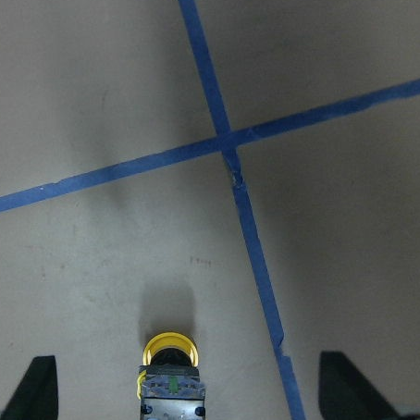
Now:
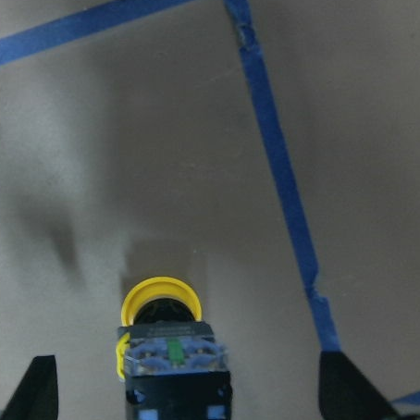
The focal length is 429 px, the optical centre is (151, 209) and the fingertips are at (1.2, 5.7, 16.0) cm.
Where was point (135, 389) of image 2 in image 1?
[146, 405]
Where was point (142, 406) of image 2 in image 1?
[149, 416]
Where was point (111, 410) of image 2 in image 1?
out of view
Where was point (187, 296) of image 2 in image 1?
[188, 347]
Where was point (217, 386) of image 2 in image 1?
[196, 408]
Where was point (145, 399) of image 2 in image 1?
[151, 411]
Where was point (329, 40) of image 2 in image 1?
[295, 183]
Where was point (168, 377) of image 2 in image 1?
[166, 400]
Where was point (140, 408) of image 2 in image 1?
[148, 417]
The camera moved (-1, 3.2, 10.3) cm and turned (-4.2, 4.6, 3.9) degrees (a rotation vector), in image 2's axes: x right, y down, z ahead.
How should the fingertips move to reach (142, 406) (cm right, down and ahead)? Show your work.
In image 1: (149, 416)
Lens distortion: small
With the camera's turn undone = (149, 416) rotated by (4.2, -4.6, -3.9) degrees = (128, 380)
Disparity in y = 380 − 406 = -26 px
Pixels from centre = 380 − 209 = 171 px
Depth = (focal length × move down − pixels from centre × move ahead) ÷ disparity = (429 × 3.2 − 171 × 10.3) ÷ (-26) = (1372.8 − 1761.3) ÷ (-26) = -388.5 ÷ (-26) = 14.9 cm
Right of the camera = (x − centre x) × depth ÷ focal length = (142 − 151) × 14.9 ÷ 429 = -0.3 cm
Down from the camera = (y − centre y) × depth ÷ focal length = (406 − 209) × 14.9 ÷ 429 = 6.8 cm
From the fingertips = (right, down, depth) − fingertips = (-0.3, 6.8, 14.9) − (1.2, 5.7, 16.0) = (-1.5, 1.1, -1.1) cm
Between the fingers? yes
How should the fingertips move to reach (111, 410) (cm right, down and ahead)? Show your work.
In image 1: out of view, so can't triangulate
Depth ≈ 22.5 cm
Right of the camera = (x − centre x) × depth ÷ focal length = (111 − 151) × 22.5 ÷ 429 = -2.1 cm
Down from the camera = (y − centre y) × depth ÷ focal length = (410 − 209) × 22.5 ÷ 429 = 10.5 cm
From the fingertips = (right, down, depth) − fingertips = (-2.1, 10.5, 22.5) − (1.2, 5.7, 16.0) = (-3.3, 4.8, 6.5) cm
Between the fingers? no
